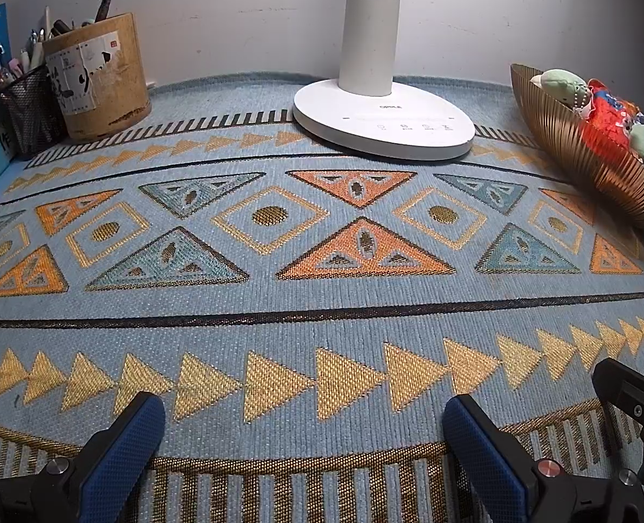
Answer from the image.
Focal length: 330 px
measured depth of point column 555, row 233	0.191 metres
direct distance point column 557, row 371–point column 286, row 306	0.131 metres
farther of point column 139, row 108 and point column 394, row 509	point column 139, row 108
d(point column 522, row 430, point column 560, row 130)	0.225 metres
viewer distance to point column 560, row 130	0.198 metres
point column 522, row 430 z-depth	0.103 metres
